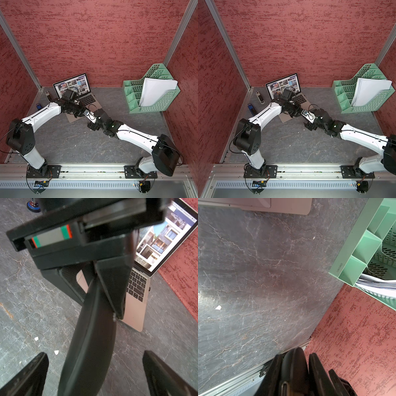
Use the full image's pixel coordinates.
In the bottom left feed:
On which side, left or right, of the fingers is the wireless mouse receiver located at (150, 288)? Looks like right.
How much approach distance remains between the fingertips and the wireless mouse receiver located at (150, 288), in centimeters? Still 31.3cm.
